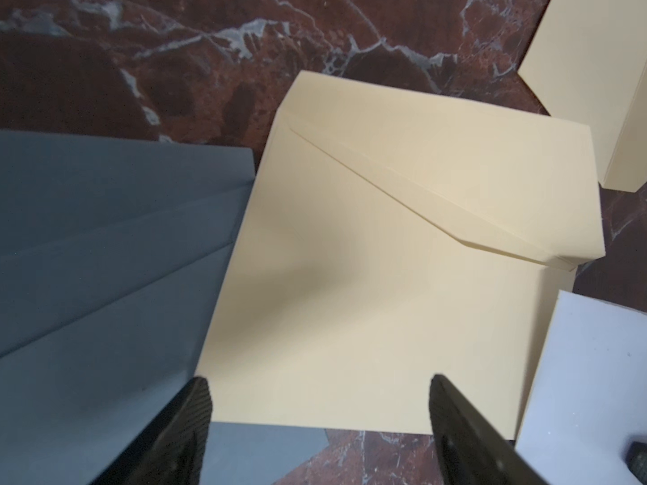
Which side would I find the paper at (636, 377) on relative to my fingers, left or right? Right for the paper at (636, 377).
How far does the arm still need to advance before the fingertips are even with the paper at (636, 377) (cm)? 4.6 centimeters.
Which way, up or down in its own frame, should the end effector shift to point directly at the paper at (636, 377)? The gripper should go down.
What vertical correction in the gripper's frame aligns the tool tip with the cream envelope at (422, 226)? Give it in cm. It's 2.1 centimeters up in the gripper's frame.
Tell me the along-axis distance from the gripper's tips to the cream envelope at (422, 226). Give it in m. 0.066 meters.
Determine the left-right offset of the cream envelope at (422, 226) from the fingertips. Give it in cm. 4.9 centimeters right, more or less.
